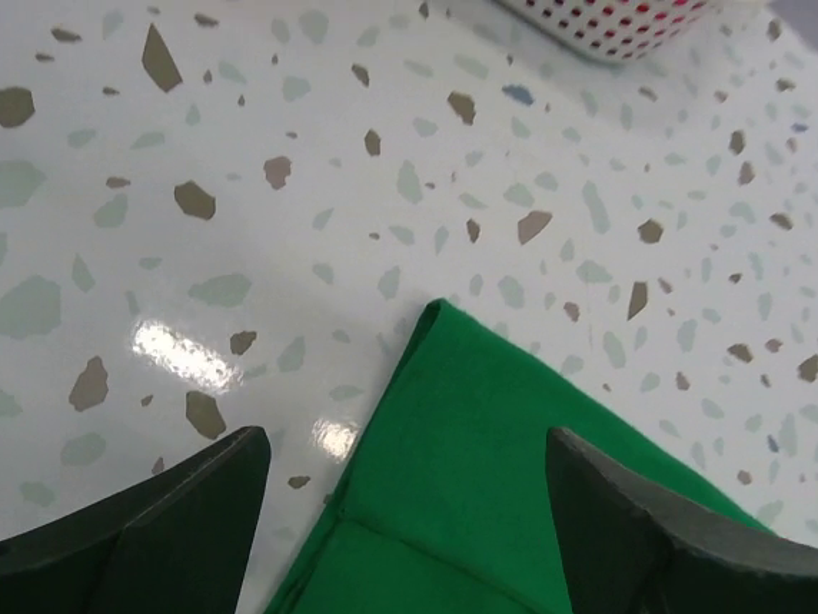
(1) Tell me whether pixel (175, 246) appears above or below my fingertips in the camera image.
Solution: above
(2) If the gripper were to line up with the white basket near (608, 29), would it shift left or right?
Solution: right
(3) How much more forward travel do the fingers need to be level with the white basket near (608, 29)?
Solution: 24.8 cm
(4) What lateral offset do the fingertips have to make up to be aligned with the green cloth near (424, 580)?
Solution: right by 0.3 cm
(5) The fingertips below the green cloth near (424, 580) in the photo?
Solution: no
